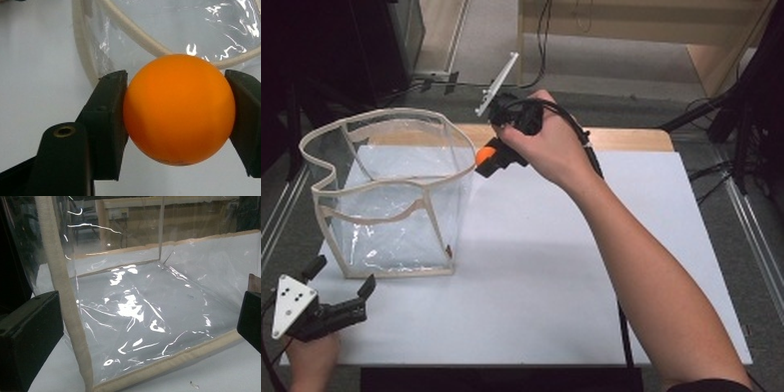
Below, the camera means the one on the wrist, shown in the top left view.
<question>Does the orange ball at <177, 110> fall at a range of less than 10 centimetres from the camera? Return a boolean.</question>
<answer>True</answer>
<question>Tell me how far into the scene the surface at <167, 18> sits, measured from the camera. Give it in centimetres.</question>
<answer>34.1</answer>
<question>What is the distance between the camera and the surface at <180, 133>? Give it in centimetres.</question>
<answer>8.2</answer>
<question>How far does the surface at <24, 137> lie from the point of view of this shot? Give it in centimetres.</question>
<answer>34.5</answer>
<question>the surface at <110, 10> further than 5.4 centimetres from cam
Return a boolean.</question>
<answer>True</answer>
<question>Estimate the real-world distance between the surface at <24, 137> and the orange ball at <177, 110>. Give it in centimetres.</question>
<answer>31.0</answer>
